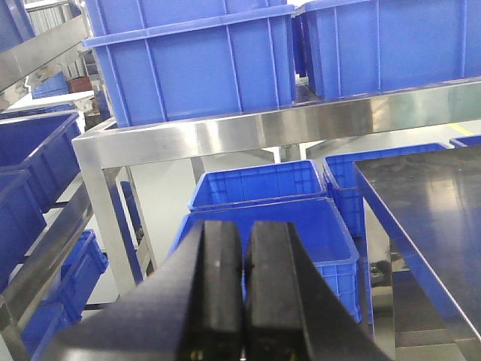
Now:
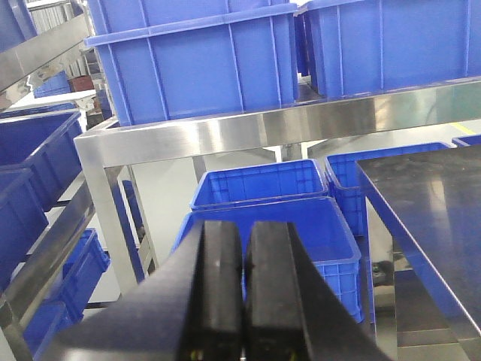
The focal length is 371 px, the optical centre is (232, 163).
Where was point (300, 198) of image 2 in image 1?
[298, 198]
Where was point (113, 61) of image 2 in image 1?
[111, 62]
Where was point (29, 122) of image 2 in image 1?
[27, 124]
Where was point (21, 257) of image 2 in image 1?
[19, 259]
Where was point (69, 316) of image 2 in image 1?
[67, 317]
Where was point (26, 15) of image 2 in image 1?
[24, 16]
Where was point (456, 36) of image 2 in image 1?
[453, 37]
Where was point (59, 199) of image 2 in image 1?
[57, 200]
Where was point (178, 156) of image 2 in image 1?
[176, 157]
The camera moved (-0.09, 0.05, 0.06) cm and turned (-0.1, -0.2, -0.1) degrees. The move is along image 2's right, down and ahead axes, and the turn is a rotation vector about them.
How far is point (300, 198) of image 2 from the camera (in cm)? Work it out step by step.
In image 1: (298, 198)
Lens distortion: small
Corrected for the turn = (298, 198) rotated by (0.1, 0.2, 0.1) degrees = (299, 197)
Disparity in x = 299 − 300 = -1 px, too small to triangulate
Estimated depth ≈ 111.0 cm
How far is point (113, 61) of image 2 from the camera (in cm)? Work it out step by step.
In image 1: (111, 62)
Lens distortion: small
Corrected for the turn = (111, 62) rotated by (0.1, 0.2, 0.1) degrees = (113, 61)
Disparity in x = 113 − 113 = 0 px, too small to triangulate
Estimated depth ≈ 62.0 cm
